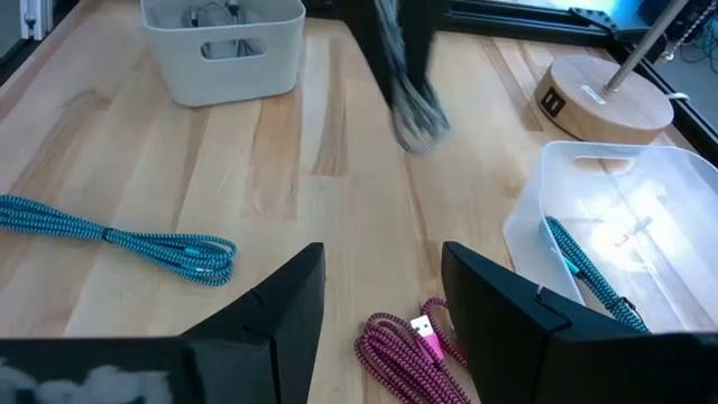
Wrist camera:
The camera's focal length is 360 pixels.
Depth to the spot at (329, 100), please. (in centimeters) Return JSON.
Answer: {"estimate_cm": 38.4}
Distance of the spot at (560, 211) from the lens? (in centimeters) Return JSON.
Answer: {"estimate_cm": 32.9}
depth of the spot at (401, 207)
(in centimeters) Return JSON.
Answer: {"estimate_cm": 30.9}
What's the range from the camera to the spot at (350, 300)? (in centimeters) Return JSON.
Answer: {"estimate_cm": 25.3}
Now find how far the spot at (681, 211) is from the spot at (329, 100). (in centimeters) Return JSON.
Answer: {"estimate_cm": 36.2}
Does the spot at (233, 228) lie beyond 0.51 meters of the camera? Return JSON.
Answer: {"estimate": false}
